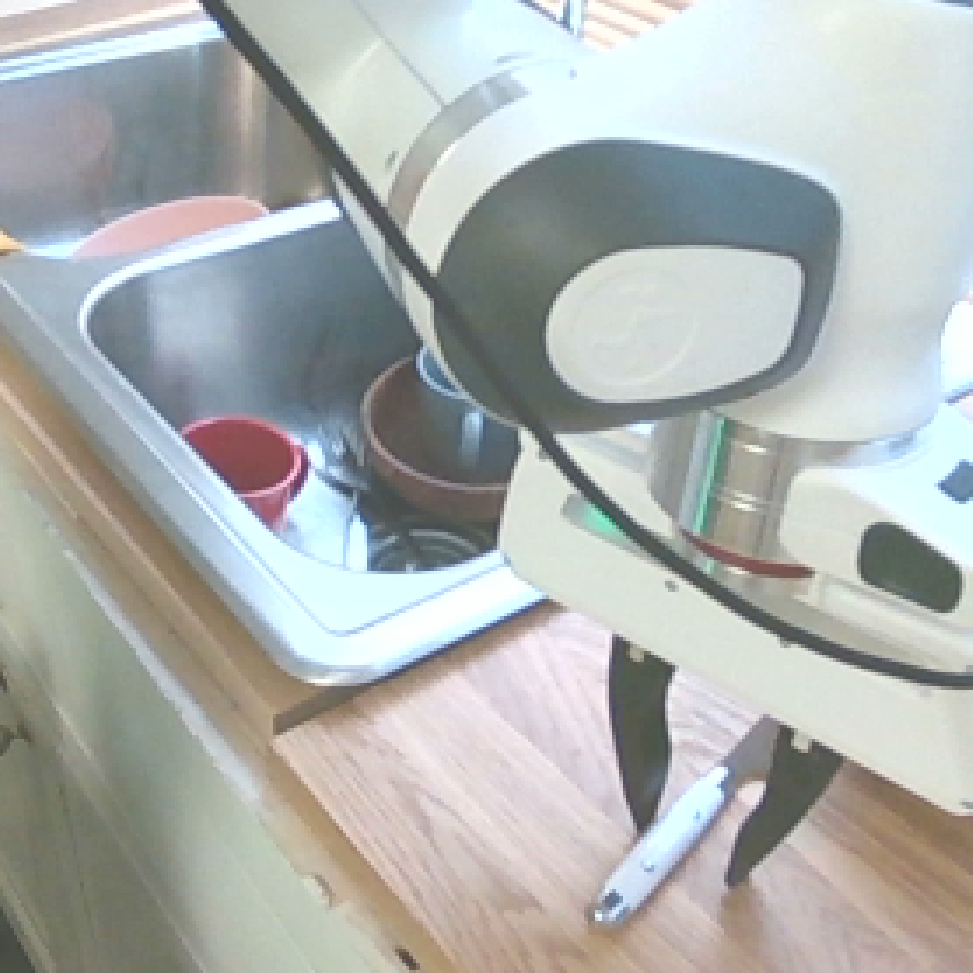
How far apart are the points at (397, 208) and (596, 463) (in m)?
0.15
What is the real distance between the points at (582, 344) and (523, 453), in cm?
16.7
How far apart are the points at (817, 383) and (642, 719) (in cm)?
18.6
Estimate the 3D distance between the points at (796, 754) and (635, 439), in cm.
12.4
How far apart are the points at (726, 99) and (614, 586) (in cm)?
21.1
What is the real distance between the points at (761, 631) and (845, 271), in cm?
14.6
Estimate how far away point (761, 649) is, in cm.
47.2
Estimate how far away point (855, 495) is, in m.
0.41
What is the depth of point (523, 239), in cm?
34.1
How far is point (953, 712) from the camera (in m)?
0.43
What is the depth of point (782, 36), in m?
0.35
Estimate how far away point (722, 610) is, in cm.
47.7
